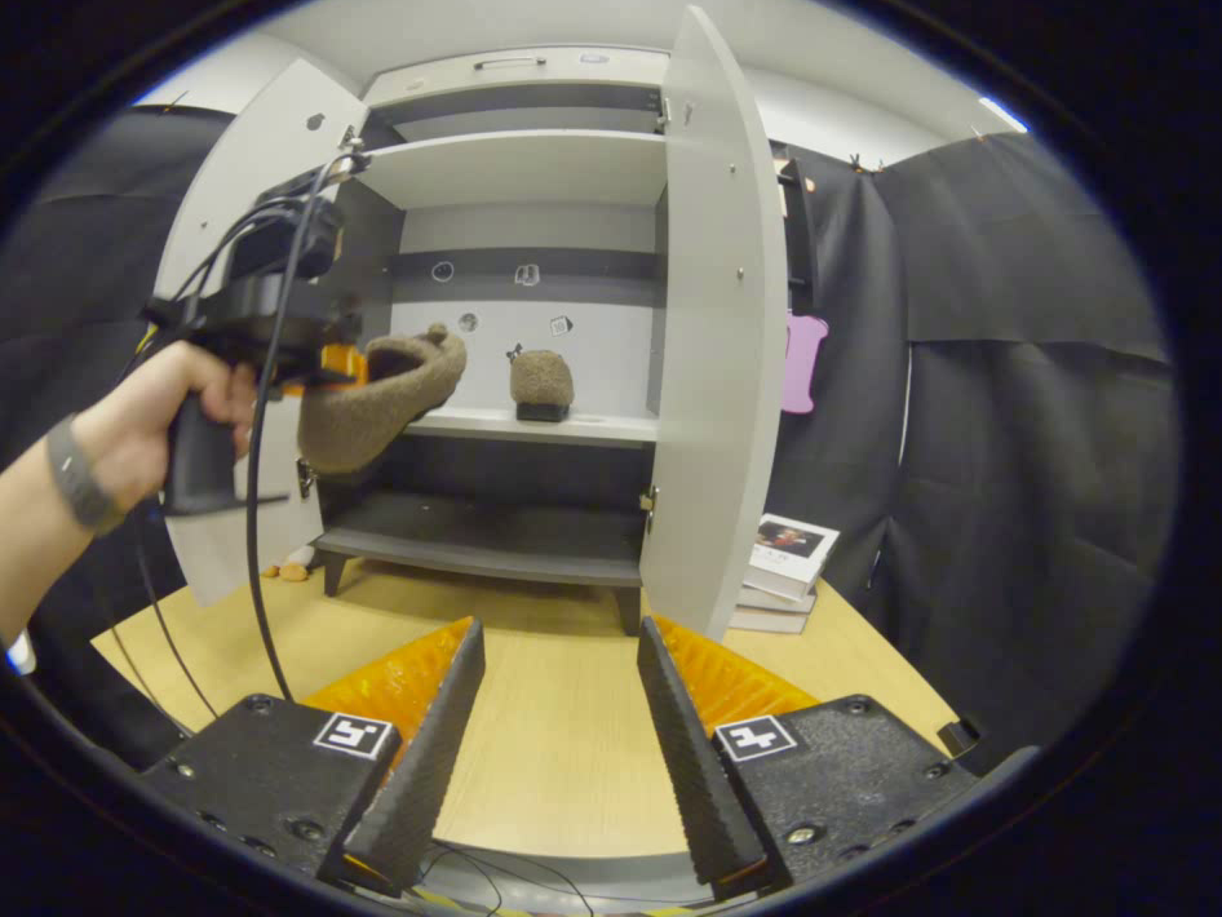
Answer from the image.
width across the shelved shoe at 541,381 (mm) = 71
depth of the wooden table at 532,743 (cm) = 32.8
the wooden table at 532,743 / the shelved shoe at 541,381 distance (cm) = 44.1
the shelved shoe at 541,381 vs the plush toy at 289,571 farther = plush toy
